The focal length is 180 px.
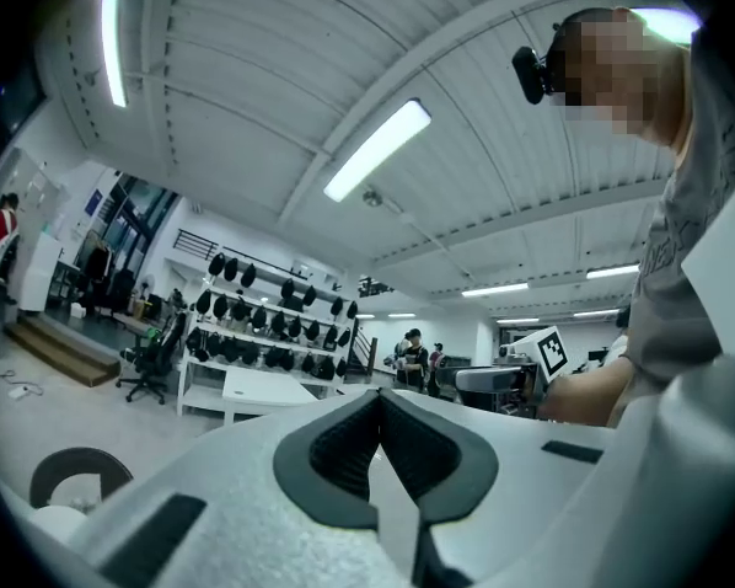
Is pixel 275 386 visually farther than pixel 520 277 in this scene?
No

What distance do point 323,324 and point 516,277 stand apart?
3767mm

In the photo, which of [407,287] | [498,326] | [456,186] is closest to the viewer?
[456,186]

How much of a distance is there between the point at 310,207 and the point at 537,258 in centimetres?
374.0

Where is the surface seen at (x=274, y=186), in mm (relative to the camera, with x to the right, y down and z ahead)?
(-1261, -1460, 2195)

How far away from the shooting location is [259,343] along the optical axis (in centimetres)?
199.7

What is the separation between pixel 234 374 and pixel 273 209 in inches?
98.69

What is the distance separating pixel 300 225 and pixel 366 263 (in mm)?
1468

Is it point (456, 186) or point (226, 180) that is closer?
point (456, 186)

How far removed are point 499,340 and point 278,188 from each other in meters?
6.794

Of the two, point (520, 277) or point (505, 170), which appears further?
point (520, 277)

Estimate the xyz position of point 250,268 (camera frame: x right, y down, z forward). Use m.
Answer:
(-1.376, -0.300, 1.984)

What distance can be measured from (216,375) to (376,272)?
3.396m

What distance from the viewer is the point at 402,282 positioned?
4275mm

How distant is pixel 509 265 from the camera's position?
9.374 feet

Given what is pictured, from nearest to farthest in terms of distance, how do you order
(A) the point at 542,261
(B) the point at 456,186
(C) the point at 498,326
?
1. (B) the point at 456,186
2. (A) the point at 542,261
3. (C) the point at 498,326

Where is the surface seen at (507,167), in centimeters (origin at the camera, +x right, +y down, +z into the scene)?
(132.7, -122.8, 133.2)

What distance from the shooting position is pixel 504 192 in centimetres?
159.3

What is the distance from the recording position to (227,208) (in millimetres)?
2373

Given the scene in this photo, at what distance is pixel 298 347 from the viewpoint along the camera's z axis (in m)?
2.227

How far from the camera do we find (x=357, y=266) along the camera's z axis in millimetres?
3648

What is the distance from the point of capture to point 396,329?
220.41 inches

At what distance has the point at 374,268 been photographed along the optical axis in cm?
381.2
